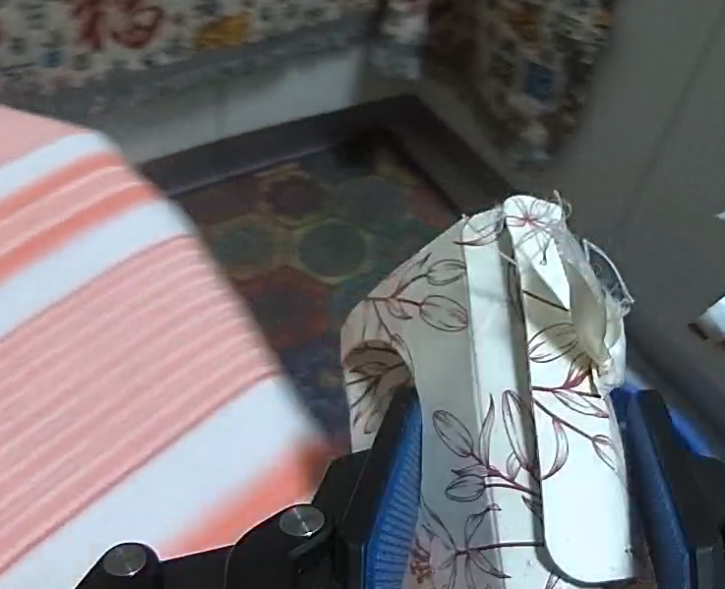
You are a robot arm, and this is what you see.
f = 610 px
**Question:** What's the camera's distance to the flattened floral paper box at (502, 387) in inches?
**Answer:** 4.2 inches

**Question:** Estimate how far from the lens pixel (317, 287) is. Measure in inches.
**Answer:** 33.2 inches

**Question:** which one is more distant pixel (53, 37) or pixel (270, 319)
**Answer:** pixel (270, 319)

**Question:** Find the distance between pixel (371, 20) and the camera. Measure in inches.
**Answer:** 32.2 inches

**Question:** Depth estimate for pixel (344, 21), please. Measure in inches.
**Answer:** 31.3 inches

**Question:** Where along the depth axis is pixel (149, 322), counting from the camera in inches?
**Answer:** 9.2 inches

